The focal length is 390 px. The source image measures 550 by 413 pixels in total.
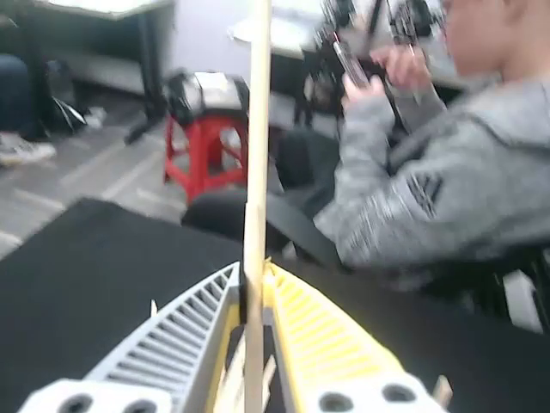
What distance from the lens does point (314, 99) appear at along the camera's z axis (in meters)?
1.325

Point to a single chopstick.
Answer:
(256, 129)

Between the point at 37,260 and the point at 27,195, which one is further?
the point at 27,195

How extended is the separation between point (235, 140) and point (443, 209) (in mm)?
1451

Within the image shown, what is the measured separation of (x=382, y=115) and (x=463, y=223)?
252 mm

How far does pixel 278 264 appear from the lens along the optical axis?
58.4 centimetres

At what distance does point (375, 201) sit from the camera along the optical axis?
61.0 cm

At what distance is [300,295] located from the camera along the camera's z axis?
0.371 ft

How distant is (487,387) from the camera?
0.463 m

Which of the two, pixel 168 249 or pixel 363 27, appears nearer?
pixel 168 249

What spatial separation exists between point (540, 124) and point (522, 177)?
0.067m

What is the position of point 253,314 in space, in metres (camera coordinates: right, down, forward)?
(-0.004, 0.038, 0.131)

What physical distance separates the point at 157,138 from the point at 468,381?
1987mm

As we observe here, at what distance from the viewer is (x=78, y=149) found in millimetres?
2013

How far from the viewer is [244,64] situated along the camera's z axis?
2.074 metres

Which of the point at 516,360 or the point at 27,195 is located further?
the point at 27,195

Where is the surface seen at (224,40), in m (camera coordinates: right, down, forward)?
(-0.213, -0.839, 2.043)

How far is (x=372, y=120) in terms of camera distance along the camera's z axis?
69.6cm
